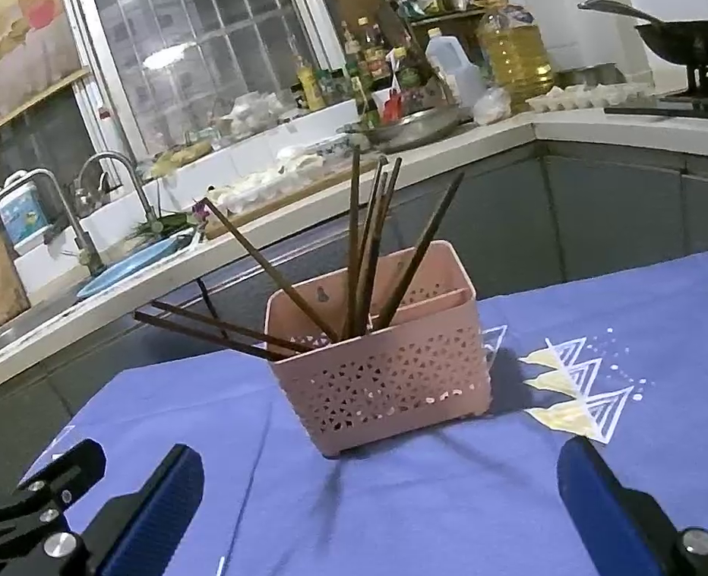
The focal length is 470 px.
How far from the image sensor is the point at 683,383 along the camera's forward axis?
298mm

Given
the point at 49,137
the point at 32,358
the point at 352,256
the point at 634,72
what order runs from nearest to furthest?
the point at 352,256, the point at 32,358, the point at 634,72, the point at 49,137

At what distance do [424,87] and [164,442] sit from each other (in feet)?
3.61

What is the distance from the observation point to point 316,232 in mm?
855

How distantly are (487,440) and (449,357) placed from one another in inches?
2.81

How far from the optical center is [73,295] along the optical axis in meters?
1.01

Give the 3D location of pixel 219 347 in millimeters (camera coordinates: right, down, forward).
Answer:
(-257, 111, 859)

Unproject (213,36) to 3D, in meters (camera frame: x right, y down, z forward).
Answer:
(-0.480, -0.854, 1.372)

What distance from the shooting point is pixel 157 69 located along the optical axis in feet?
4.37

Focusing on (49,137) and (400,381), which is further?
(49,137)

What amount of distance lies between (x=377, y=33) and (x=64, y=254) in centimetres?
115.5

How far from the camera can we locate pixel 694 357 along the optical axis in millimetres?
315

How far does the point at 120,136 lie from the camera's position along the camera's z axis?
1.24 meters

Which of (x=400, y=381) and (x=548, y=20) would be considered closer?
(x=400, y=381)

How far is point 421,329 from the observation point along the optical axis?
329 millimetres

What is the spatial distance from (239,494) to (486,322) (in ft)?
1.01

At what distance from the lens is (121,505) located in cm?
8.4

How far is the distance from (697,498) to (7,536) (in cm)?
35.0

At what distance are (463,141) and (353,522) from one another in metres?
0.79

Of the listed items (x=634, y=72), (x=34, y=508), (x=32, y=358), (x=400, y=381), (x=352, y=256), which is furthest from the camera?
(x=634, y=72)

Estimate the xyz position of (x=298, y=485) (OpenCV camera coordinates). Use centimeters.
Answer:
(-4.7, 16.0, 35.7)

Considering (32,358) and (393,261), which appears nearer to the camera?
(393,261)

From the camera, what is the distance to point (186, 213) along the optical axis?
1.17m
